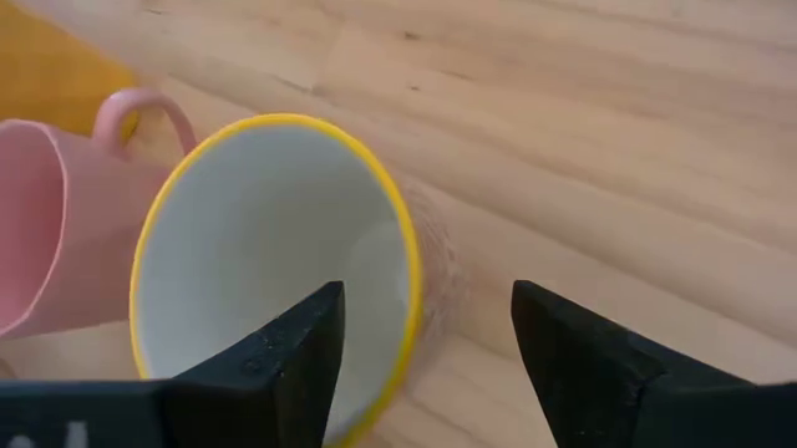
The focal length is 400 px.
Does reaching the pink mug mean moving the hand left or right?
left
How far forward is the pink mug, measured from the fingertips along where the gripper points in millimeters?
49
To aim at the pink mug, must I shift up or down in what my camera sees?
up
